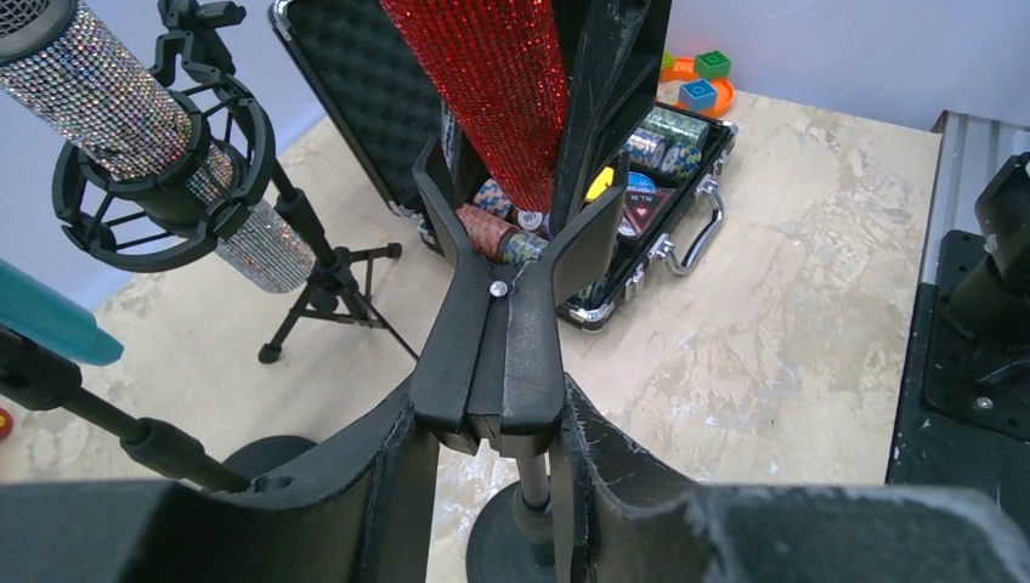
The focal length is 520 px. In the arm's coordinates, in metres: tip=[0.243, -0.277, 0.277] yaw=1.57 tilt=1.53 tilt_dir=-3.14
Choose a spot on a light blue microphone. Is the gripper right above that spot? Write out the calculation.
Light blue microphone: pixel (40, 315)
Spot straight below the gripper: (494, 381)
Gap right in the image ≈ -0.228 m
Gap up in the image ≈ 0.075 m
Image right, in the arm's axes = (cos(yaw), sin(yaw)) = (cos(1.57), sin(1.57)) = (0.001, 1.000)
Image up, in the arm's axes = (-sin(yaw), cos(yaw)) = (-1.000, 0.001)
Move = gap right × image right + gap up × image up = -0.228 × (0.001, 1.000) + 0.075 × (-1.000, 0.001) = (-0.075, -0.228) m
Target = tip + move = (0.243, -0.277) + (-0.075, -0.228) = (0.168, -0.505) m
Length of the move = √((-0.075)² + (-0.228)²) = 0.240 m
Lined up (within 0.02 m)? 0.240 ≥ 0.02, so no
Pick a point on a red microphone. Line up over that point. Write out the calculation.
Red microphone: pixel (481, 41)
Spot straight below the gripper: (494, 381)
Gap right in the image ≈ 0.005 m, ignoring height (the point only appears left of the landing spot because of the viewpoint)
Gap up in the image ≈ 0.055 m
Image right, in the arm's axes = (cos(yaw), sin(yaw)) = (cos(1.57), sin(1.57)) = (0.001, 1.000)
Image up, in the arm's axes = (-sin(yaw), cos(yaw)) = (-1.000, 0.001)
Move = gap right × image right + gap up × image up = 0.005 × (0.001, 1.000) + 0.055 × (-1.000, 0.001) = (-0.055, 0.005) m
Target = tip + move = (0.243, -0.277) + (-0.055, 0.005) = (0.188, -0.272) m
Length of the move = √((-0.055)² + 0.005²) = 0.055 m
Lined up before the move (within 0.02 m)? 0.055 ≥ 0.02, so no
